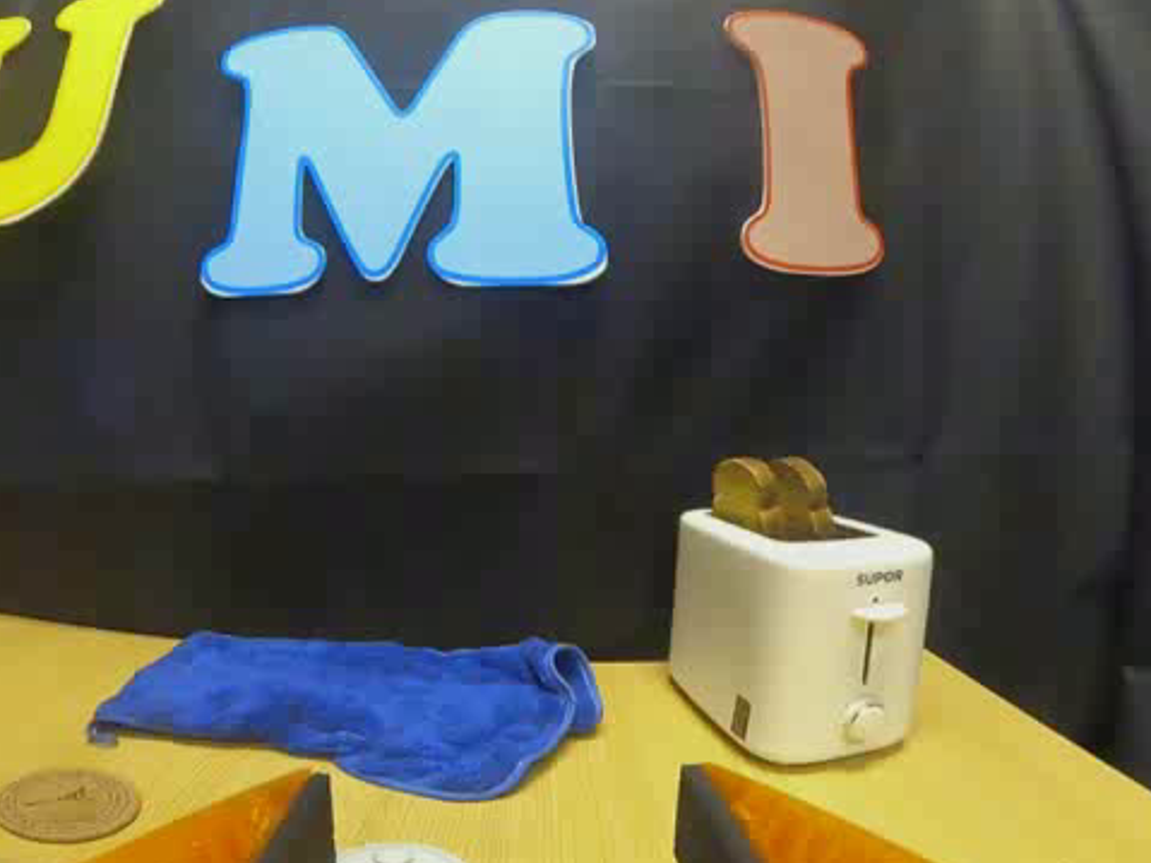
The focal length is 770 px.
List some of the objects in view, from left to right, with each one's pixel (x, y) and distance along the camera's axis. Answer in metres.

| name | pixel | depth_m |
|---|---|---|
| blue towel | [467, 724] | 0.494 |
| blue letter M | [493, 109] | 0.649 |
| white toaster | [801, 652] | 0.419 |

